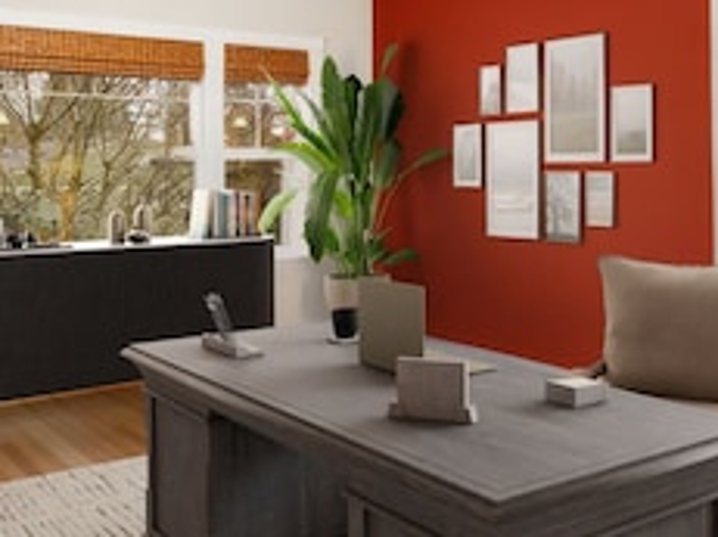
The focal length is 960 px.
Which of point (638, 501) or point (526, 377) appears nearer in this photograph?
point (638, 501)

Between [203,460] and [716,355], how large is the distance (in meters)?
1.47

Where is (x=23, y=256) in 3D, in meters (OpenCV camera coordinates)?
(-1.60, -0.09, 5.25)

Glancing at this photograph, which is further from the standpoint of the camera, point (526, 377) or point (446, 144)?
point (446, 144)

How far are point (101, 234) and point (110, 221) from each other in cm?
25

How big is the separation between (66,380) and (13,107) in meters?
1.65

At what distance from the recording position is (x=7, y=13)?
18.7 feet

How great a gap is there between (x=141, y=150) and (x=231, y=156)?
1.82 feet

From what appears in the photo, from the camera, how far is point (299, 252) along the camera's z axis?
21.9 feet

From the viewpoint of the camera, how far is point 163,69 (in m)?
6.09

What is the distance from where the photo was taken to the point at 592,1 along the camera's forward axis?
15.9ft

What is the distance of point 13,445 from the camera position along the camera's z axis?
494cm

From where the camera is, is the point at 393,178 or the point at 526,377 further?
the point at 393,178

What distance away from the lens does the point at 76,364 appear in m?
5.40

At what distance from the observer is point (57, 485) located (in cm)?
423

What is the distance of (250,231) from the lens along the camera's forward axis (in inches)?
239

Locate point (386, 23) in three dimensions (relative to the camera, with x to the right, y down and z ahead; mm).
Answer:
(216, -1722, 6688)

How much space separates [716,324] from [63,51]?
169 inches

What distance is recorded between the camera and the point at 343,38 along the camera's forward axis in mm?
6725

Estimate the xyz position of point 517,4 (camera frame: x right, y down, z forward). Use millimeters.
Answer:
(920, -1535, 5393)

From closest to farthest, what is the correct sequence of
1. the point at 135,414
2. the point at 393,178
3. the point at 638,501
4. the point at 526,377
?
the point at 638,501
the point at 526,377
the point at 135,414
the point at 393,178

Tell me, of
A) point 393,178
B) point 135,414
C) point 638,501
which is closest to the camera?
point 638,501

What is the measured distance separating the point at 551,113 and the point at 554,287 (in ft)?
3.19
